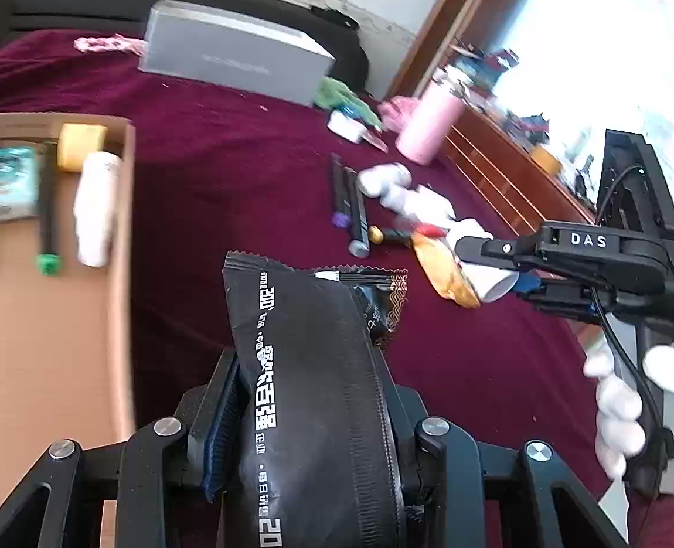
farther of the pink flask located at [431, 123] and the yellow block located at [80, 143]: the pink flask
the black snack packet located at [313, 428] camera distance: 77 mm
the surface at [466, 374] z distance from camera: 276 mm
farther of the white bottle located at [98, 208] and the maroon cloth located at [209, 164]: the maroon cloth
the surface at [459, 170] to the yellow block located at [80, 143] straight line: 642 mm
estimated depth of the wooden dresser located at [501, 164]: 1070 mm
